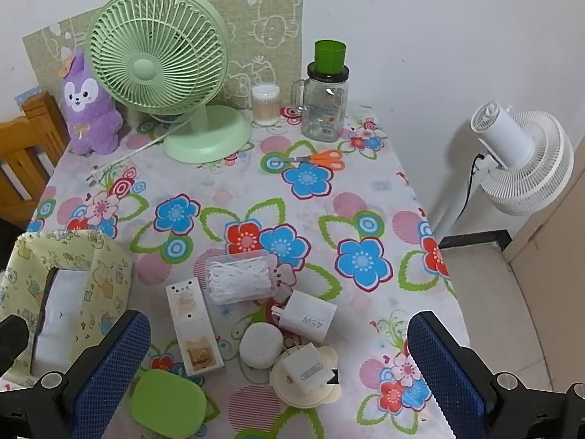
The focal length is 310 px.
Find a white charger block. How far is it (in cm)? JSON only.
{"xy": [306, 316], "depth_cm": 34.6}
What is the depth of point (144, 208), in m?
0.48
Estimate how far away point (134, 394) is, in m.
0.30
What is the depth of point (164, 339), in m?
0.35
